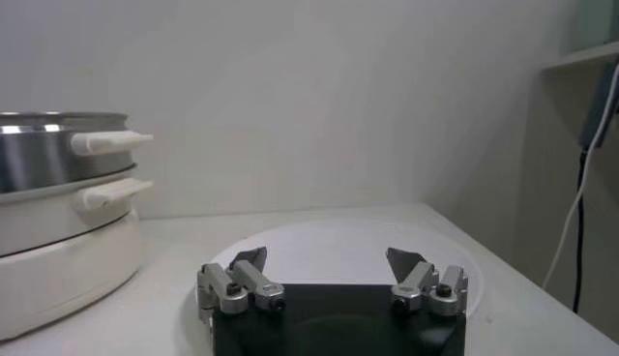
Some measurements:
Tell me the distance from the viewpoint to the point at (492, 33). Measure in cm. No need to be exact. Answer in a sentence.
The distance between the lens and the point at (492, 33) is 63 centimetres.
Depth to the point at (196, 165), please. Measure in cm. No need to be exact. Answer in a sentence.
The z-distance from the camera to the point at (196, 165) is 69 centimetres.
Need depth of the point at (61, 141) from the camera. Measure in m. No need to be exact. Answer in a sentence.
In camera coordinates, the point at (61, 141) has a depth of 0.32 metres.
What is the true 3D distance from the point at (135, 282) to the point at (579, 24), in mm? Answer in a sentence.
The distance from the point at (135, 282) to the point at (579, 24) is 901 millimetres.
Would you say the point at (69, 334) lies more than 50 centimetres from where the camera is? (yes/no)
No.
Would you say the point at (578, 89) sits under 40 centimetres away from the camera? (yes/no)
No.
